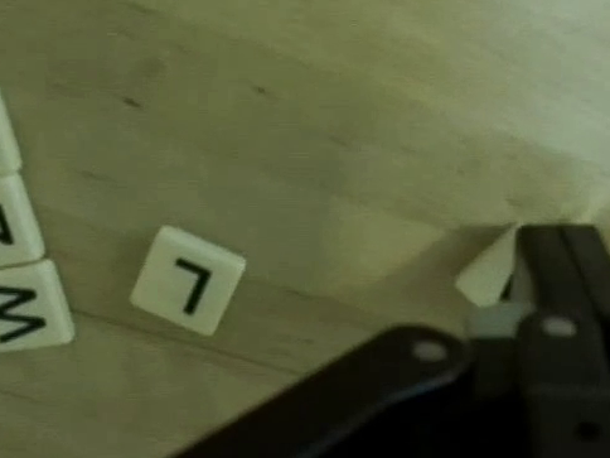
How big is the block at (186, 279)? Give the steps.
True size ≈ 1.8 cm
Edge pixels: (146, 262), (230, 299)
Size in pixels = √((230 − 146)² + (299 − 262)²) = 92 px
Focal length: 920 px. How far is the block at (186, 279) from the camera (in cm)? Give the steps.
Depth = focal length × true size / size in pixels = 920 × 1.8 / 92 = 18.0 cm
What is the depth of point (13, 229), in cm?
18.3
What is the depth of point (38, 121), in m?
0.179
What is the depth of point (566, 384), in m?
0.108
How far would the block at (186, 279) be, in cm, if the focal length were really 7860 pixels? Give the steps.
Depth = focal length × true size / size in pixels = 7860 × 1.8 / 92 = 153.8 cm
